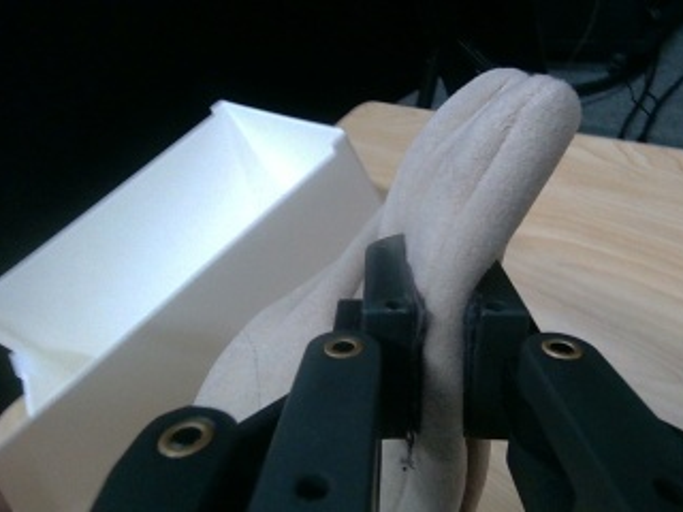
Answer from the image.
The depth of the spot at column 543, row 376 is 6.4 centimeters.
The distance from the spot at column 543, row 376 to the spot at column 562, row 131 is 4.7 centimeters.
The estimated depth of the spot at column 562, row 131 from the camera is 8.4 centimeters.
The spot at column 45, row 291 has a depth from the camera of 42.6 centimeters.
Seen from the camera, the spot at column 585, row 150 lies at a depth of 39.6 centimeters.
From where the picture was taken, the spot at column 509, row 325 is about 7.5 centimeters away.
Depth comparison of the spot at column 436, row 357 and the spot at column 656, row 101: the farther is the spot at column 656, row 101.
